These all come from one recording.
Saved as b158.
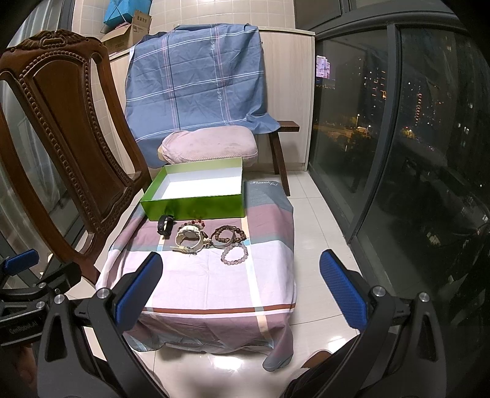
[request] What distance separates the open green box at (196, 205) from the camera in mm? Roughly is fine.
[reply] About 456 mm from the camera.
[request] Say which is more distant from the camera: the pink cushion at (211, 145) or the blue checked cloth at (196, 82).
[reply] The blue checked cloth sits farther back.
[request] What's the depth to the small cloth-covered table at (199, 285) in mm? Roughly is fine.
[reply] Roughly 334 mm from the viewpoint.
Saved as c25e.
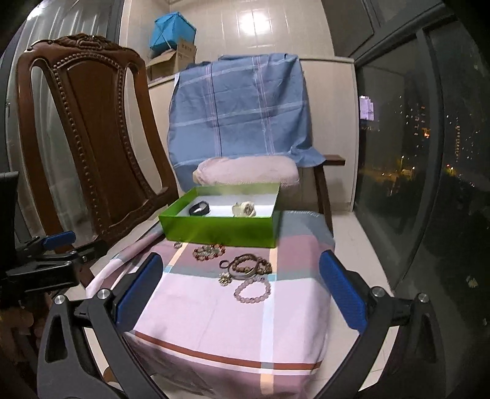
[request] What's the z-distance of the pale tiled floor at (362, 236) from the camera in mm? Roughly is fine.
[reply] Estimated at 996 mm.
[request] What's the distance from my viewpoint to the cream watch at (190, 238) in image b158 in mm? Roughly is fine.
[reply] Approximately 430 mm.
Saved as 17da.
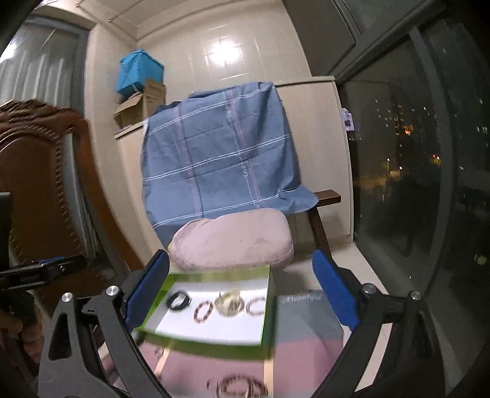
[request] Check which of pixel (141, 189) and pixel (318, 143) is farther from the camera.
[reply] Pixel (141, 189) is further.
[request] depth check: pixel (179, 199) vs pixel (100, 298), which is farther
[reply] It would be pixel (179, 199).
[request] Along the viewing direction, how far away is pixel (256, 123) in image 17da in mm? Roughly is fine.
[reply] The depth is 994 mm.
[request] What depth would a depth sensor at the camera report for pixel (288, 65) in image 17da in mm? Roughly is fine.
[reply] Roughly 1234 mm from the viewpoint.
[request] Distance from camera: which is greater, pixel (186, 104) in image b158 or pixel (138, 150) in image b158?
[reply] Pixel (186, 104) in image b158 is further away.
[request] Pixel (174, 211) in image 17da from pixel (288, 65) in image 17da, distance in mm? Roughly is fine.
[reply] 1422 mm or so.
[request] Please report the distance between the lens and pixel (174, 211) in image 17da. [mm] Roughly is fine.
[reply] It's about 1054 mm away.
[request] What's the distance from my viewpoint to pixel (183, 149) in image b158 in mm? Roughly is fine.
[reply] Approximately 683 mm.
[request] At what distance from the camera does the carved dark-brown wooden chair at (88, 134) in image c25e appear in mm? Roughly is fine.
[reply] The depth is 289 mm.
